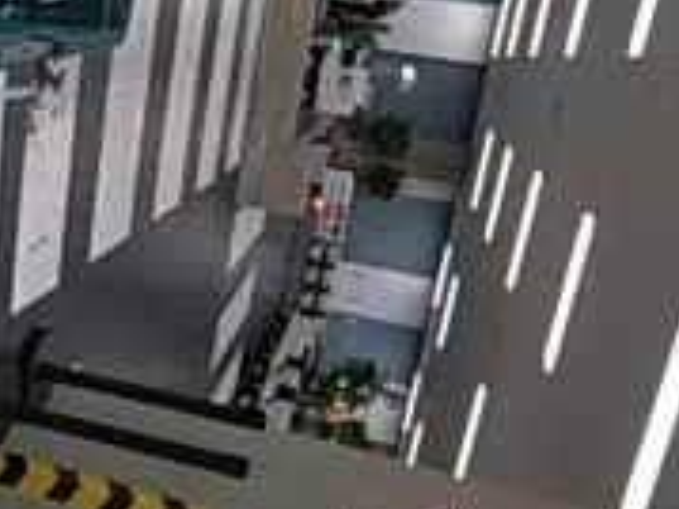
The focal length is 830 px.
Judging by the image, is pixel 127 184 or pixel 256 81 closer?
pixel 127 184

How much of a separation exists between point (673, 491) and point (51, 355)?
9.430 feet

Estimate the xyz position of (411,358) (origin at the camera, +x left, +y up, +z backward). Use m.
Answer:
(-1.173, -1.835, -15.026)

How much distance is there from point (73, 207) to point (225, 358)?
5190 mm

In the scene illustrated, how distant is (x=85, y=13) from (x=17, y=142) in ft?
6.669

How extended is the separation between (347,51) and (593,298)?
173.04 inches

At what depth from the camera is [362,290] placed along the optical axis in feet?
49.346

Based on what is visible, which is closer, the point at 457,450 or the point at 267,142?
the point at 267,142

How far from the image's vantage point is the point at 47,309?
9.795 ft

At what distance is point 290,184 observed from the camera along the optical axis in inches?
274.52

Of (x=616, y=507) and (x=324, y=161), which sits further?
(x=324, y=161)

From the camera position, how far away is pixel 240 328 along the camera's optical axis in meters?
8.949

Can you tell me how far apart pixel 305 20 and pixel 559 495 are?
4522 mm

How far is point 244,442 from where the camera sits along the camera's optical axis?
331.4cm

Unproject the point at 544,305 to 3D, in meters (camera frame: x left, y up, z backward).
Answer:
(-1.654, -0.433, -7.419)

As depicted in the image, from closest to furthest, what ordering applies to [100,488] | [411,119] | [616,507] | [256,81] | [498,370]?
[100,488] < [616,507] < [256,81] < [498,370] < [411,119]

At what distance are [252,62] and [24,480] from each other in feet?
14.255

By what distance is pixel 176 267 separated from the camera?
506.7 centimetres

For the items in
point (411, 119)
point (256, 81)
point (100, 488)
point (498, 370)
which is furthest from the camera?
point (411, 119)

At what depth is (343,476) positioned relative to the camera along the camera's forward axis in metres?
3.107

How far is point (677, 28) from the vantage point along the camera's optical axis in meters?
5.618

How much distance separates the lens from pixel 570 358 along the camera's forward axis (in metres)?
6.296

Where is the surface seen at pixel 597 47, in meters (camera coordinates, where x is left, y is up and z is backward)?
(-2.107, 1.750, -7.563)
